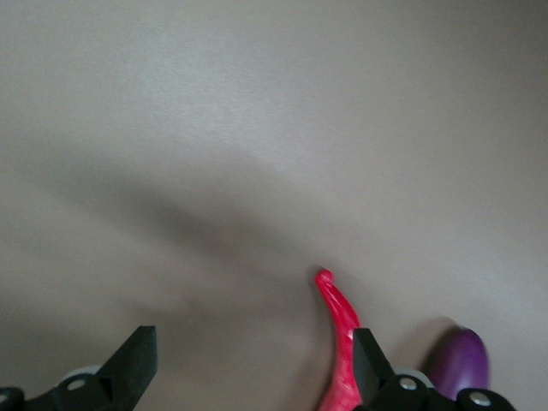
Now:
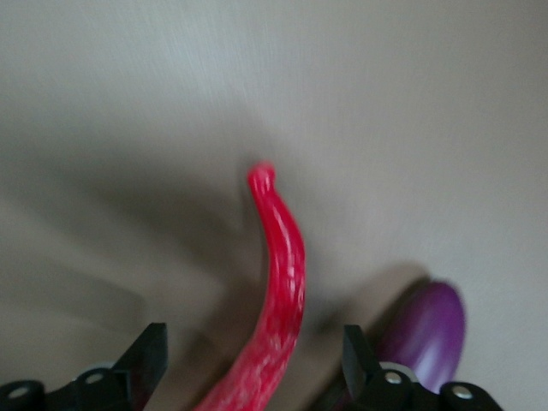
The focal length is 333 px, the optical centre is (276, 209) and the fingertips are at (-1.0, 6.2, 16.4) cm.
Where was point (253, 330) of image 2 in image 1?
[330, 383]
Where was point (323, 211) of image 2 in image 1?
[370, 295]
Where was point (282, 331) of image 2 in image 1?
[352, 378]
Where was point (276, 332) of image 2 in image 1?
[349, 379]
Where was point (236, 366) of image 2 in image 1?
[323, 408]
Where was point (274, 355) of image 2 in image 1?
[349, 395]
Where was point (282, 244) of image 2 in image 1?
[345, 322]
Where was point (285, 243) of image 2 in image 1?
[345, 319]
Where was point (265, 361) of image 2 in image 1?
[344, 403]
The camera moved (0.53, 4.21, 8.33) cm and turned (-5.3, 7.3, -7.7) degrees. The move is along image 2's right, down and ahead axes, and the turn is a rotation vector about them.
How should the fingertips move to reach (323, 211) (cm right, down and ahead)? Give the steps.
Match in image 1: (370, 295)
Lens distortion: small
Corrected for the turn = (370, 295) rotated by (5.3, -7.3, 7.7) degrees = (315, 270)
Disparity in y = 270 - 211 = 59 px
Pixels from centre = 270 - 209 = 61 px
Depth = (focal length × move down - pixels from centre × move ahead) / disparity = (333 × 4.21 - 61 × 8.33) / 59 = (1401.93 - 508.13) / 59 = 893.8 / 59 = 15.1 cm
Right of the camera = (x - centre x) × depth / focal length = (323 - 276) × 15.1 / 333 = 2.1 cm
Down from the camera = (y - centre y) × depth / focal length = (211 - 209) × 15.1 / 333 = 0.1 cm
Offset = (right, down, depth) - fingertips = (2.1, 0.1, 15.1) - (-1.0, 6.2, 16.4) = (3.1, -6.1, -1.3) cm
Would closing now pinch that exact spot? no
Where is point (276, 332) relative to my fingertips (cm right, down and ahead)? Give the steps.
Match in image 1: (349, 379)
Lens distortion: small, but the point shifts too little to triangulate reliably
Depth by eye ≈ 15.1 cm
Right of the camera = (x - centre x) × depth / focal length = (276 - 276) × 15.1 / 333 = 0.0 cm
Down from the camera = (y - centre y) × depth / focal length = (332 - 209) × 15.1 / 333 = 5.6 cm
Offset = (right, down, depth) - fingertips = (0.0, 5.6, 15.1) - (-1.0, 6.2, 16.4) = (1.0, -0.6, -1.3) cm
Would closing now pinch that exact spot? yes
